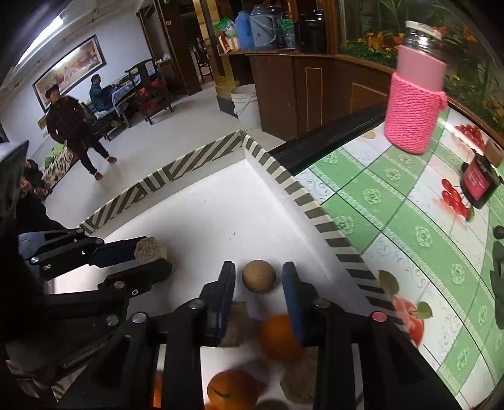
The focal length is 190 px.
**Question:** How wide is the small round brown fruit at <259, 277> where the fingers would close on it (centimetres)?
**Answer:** 2.3 centimetres

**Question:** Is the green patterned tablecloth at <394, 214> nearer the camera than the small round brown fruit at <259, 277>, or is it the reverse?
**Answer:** the small round brown fruit

